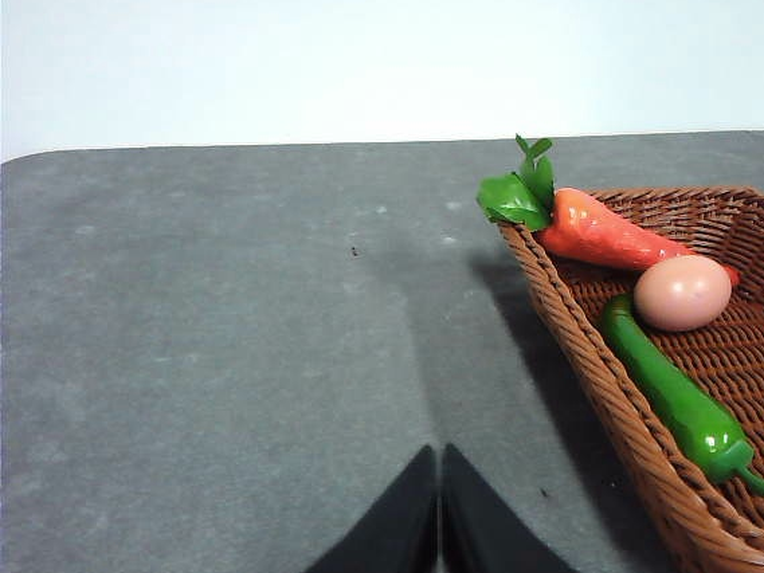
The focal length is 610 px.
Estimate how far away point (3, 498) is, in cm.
26.8
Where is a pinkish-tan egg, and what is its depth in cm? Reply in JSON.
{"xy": [685, 290], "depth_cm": 34.6}
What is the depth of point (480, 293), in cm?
42.6
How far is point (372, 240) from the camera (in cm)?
49.5
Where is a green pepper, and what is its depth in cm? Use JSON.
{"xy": [708, 434], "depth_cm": 25.3}
